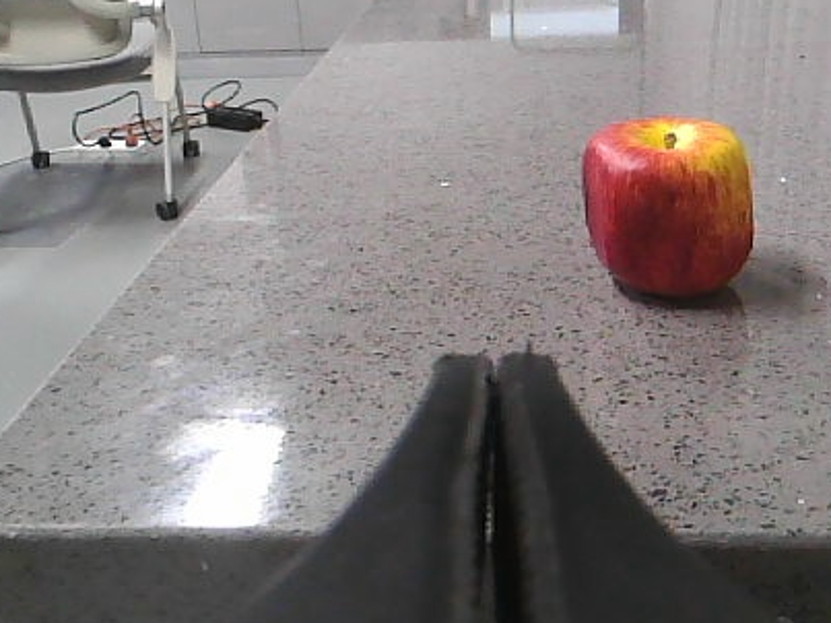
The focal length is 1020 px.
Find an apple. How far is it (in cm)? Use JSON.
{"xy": [669, 194], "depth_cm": 38.3}
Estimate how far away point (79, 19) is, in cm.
256.1
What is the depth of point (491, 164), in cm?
57.2
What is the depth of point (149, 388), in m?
0.36
